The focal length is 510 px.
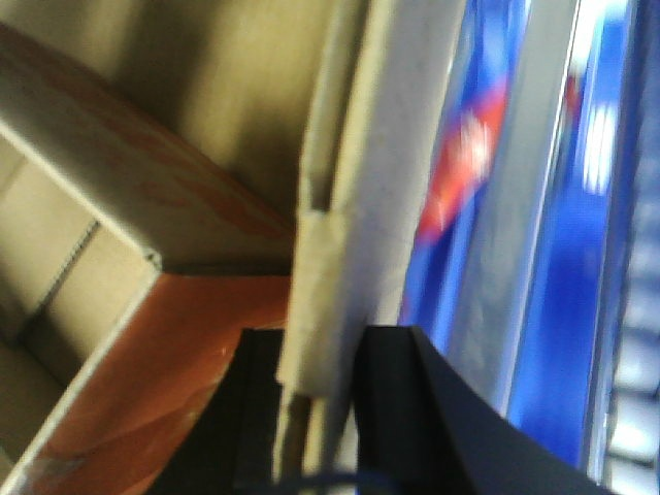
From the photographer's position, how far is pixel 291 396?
7.5 centimetres

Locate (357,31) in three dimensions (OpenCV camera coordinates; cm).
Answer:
(0.4, -2.9, 7.3)

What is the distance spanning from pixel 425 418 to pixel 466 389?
0.010 metres

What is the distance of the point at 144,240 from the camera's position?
0.128m

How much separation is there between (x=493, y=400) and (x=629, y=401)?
0.317 ft

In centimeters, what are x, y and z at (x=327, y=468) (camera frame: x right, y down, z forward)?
(0.0, 3.6, 7.8)

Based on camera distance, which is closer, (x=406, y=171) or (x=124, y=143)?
(x=406, y=171)

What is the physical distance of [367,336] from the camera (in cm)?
9.9

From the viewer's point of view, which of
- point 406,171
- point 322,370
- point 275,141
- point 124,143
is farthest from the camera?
point 275,141

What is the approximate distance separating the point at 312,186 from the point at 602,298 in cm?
29.9

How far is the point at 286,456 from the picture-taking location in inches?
2.91

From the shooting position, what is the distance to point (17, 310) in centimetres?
29.9

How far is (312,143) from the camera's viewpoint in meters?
0.074

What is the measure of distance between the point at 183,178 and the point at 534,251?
0.205 metres

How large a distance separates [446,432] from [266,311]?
0.380 ft

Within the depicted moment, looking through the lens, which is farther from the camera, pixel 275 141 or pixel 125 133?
pixel 275 141

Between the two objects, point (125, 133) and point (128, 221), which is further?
point (125, 133)

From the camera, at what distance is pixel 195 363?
0.558 ft

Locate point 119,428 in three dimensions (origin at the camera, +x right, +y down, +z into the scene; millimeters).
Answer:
(-64, 60, 157)

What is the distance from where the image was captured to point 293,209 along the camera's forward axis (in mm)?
245

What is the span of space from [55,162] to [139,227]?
0.116 ft

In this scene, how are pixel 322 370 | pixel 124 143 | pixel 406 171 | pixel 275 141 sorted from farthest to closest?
pixel 275 141, pixel 124 143, pixel 406 171, pixel 322 370

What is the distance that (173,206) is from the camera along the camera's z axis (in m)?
0.161
